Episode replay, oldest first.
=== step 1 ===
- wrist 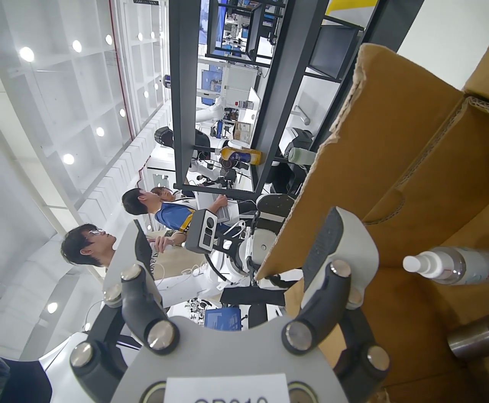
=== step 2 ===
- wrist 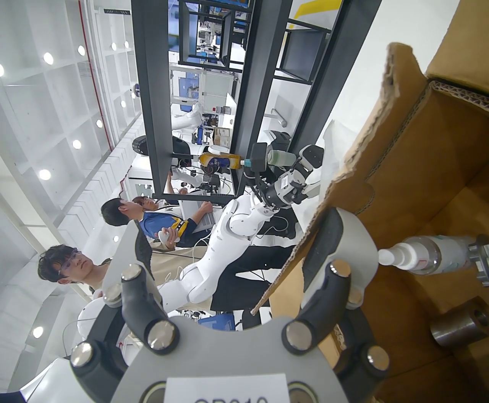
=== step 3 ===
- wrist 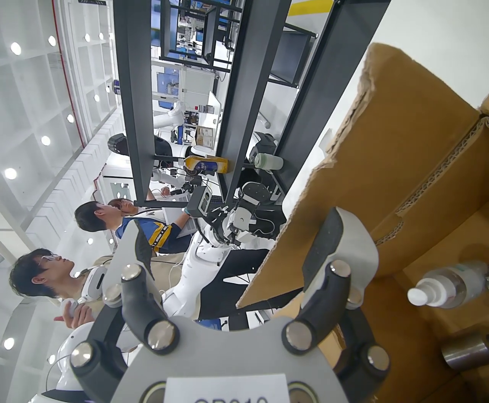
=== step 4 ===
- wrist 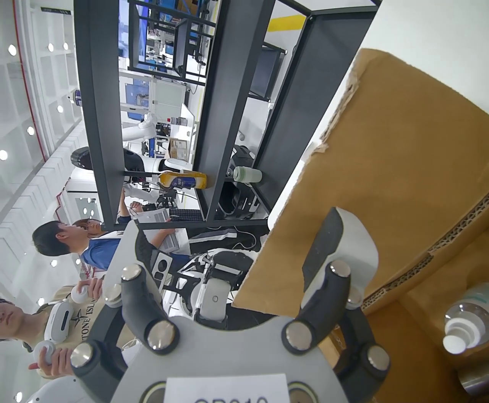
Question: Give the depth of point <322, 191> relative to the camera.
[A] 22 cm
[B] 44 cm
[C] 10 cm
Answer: C

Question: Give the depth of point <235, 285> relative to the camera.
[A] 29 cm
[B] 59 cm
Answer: A

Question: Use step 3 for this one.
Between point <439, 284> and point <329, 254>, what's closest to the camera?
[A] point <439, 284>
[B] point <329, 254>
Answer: B

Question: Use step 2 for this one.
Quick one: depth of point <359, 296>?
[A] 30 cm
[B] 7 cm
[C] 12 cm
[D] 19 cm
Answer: B

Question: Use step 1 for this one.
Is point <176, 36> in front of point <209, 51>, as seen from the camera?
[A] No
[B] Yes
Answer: B

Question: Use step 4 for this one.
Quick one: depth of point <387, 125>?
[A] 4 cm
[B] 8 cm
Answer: B

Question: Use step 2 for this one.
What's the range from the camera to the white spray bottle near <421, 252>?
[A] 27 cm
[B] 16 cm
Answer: B

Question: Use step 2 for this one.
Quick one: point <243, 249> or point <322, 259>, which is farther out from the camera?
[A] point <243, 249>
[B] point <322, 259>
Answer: A

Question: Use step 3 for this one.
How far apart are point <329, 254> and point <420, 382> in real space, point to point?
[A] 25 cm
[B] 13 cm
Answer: A

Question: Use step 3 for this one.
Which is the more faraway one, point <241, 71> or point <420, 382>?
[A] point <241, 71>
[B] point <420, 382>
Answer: A

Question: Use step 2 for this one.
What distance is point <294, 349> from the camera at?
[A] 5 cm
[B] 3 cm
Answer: A

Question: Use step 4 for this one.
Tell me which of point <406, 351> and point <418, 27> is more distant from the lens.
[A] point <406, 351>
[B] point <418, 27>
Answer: B

